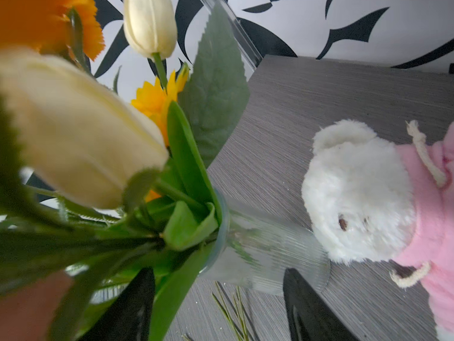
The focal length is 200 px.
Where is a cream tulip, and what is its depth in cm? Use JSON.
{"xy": [150, 29], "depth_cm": 12.3}
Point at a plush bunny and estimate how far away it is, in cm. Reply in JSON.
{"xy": [425, 207], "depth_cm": 15.3}
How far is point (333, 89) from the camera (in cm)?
35.3
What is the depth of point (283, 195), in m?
0.336
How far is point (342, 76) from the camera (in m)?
0.353
